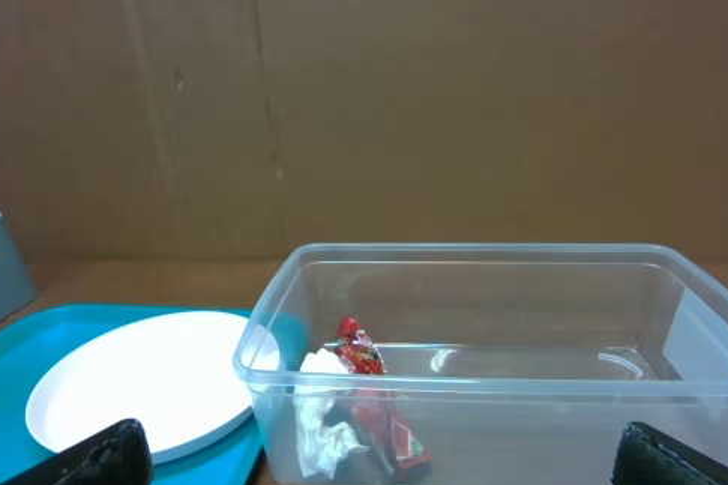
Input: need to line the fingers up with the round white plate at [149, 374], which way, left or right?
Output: left
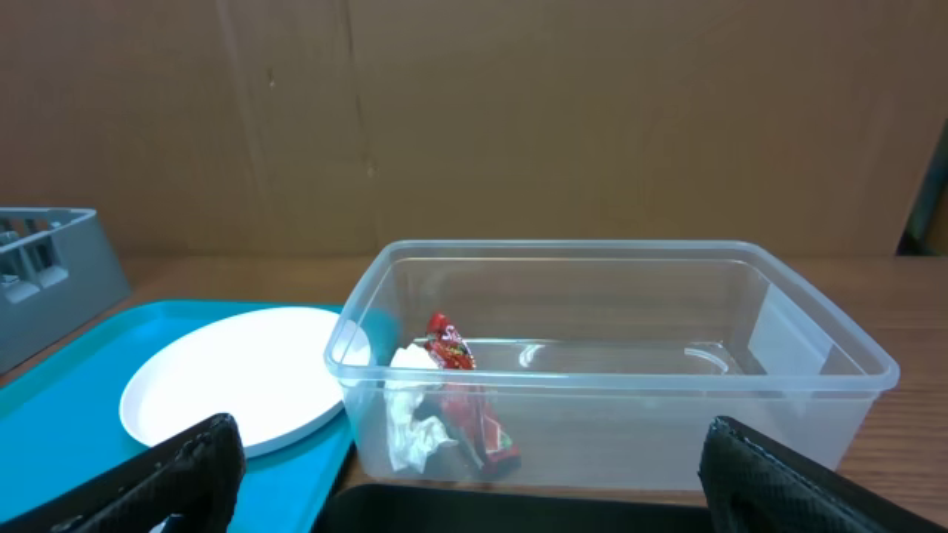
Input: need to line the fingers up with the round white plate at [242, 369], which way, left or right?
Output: left
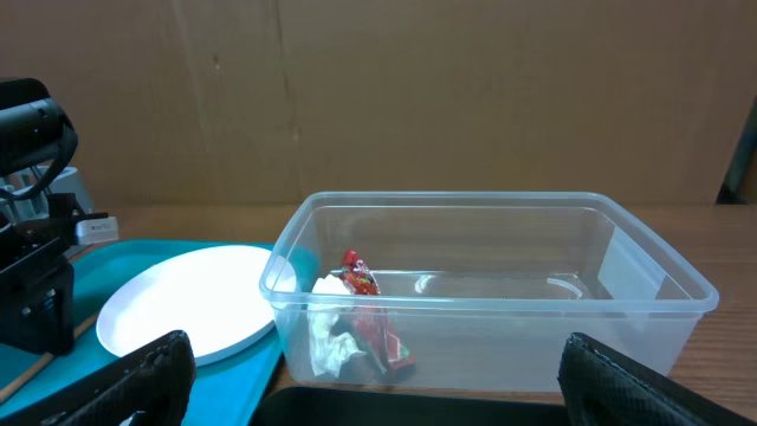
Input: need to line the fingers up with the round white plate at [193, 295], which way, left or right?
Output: left
